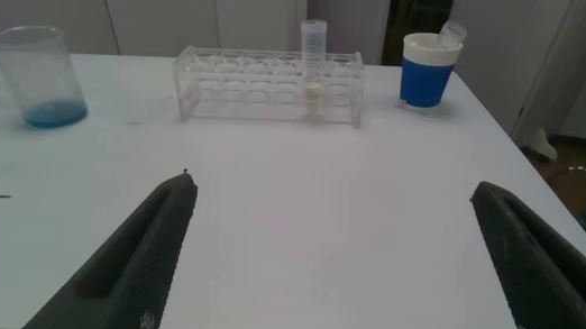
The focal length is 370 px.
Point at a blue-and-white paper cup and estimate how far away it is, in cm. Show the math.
Pixel: (430, 60)
Edges: (428, 106), (433, 34)
Apparent span = √((433 - 428)² + (106 - 34)²) = 72 px
Physical span ≈ 9.9 cm
Distance from the camera = focal length × physical span / apparent span = 370 × 9.9 / 72 = 50.9 cm
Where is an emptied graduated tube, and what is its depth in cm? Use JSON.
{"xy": [312, 26], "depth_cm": 42.5}
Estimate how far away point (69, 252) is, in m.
0.301
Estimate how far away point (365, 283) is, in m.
0.286
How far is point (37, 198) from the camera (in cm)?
35.4
